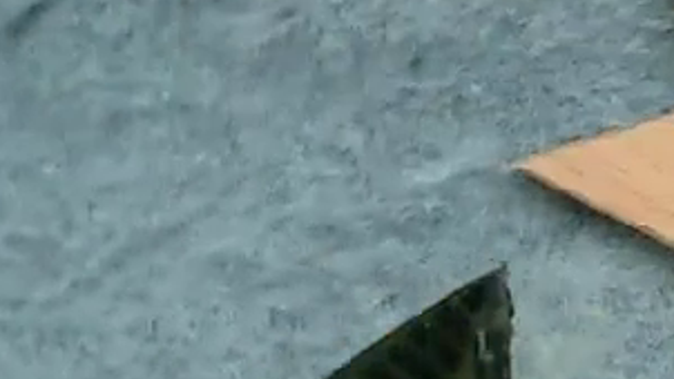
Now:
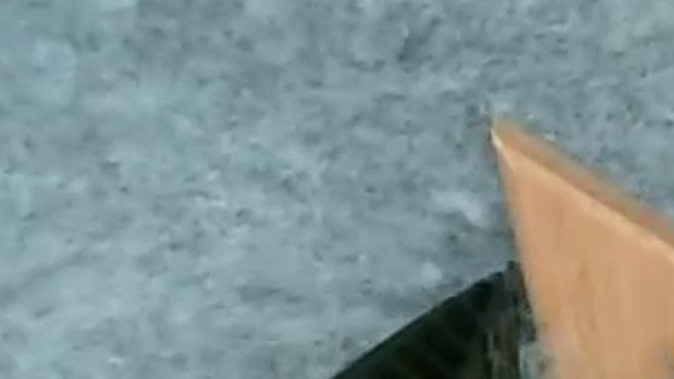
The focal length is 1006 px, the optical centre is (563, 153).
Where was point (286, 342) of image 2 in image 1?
[338, 268]
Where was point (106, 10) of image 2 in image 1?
[241, 48]
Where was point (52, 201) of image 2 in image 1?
[197, 172]
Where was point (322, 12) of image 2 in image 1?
[366, 44]
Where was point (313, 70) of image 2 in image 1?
[359, 78]
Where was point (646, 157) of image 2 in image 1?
[561, 122]
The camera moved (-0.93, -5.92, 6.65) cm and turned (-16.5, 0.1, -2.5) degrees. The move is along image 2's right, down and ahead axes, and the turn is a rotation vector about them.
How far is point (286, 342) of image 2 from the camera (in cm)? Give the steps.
Same point in image 1: (338, 268)
Lens distortion: small
Without the rotation = (338, 268) rotated by (16.5, -0.1, 2.5) degrees = (335, -34)
Shift in y = -34 − 342 = -376 px
Pixels from centre = -34 − 153 = -187 px
Depth = (focal length × move down − pixels from centre × move ahead) / shift = (1006 × (-5.92) − (-187) × 6.65) / (-376) = (-5955.52 − (-1243.55)) / (-376) = -4711.97 / (-376) = 12.5 cm
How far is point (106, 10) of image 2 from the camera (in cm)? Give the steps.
Same point in image 1: (241, 48)
Lens distortion: small
Without the rotation = (241, 48) rotated by (16.5, -0.1, 2.5) degrees = (226, -279)
Shift in y = -279 − 10 = -289 px
Pixels from centre = -279 − 153 = -432 px
Depth = (focal length × move down − pixels from centre × move ahead) / shift = (1006 × (-5.92) − (-432) × 6.65) / (-289) = (-5955.52 − (-2872.8)) / (-289) = -3082.72 / (-289) = 10.7 cm
